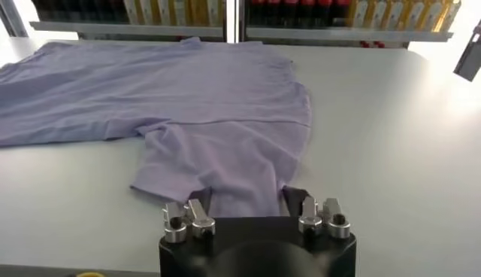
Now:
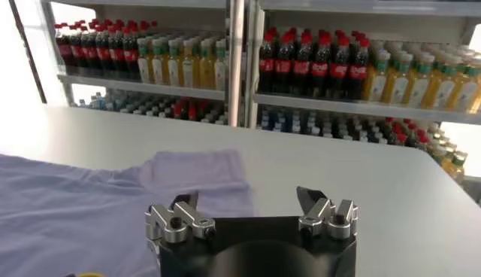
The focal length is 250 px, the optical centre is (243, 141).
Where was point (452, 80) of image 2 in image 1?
[422, 2]
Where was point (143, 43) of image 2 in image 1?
out of view
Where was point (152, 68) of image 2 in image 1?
[140, 7]
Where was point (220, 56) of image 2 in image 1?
out of view
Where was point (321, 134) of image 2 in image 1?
hidden
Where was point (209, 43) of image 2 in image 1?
out of view
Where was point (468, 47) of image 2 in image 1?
out of view
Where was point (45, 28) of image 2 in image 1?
out of view
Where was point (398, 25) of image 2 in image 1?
out of view
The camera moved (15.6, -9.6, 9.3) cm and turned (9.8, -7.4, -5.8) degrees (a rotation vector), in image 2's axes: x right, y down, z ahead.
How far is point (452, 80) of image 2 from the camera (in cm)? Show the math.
In image 1: (422, 2)
Lens distortion: small
With the camera's turn undone = (422, 2) rotated by (-9.8, 7.4, 5.8) degrees = (472, 62)
Disparity in x = 472 - 452 = 20 px
Pixels from centre = 472 - 243 = 229 px
Depth = (focal length * move right - pixels from centre * move ahead) / disparity = (250 * 15.6 - 229 * 9.3) / 20 = (3900 - 2129.7) / 20 = 1770.3 / 20 = 88.5 cm
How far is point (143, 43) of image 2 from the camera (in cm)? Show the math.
In image 1: out of view, so can't triangulate
Depth ~ 108.4 cm
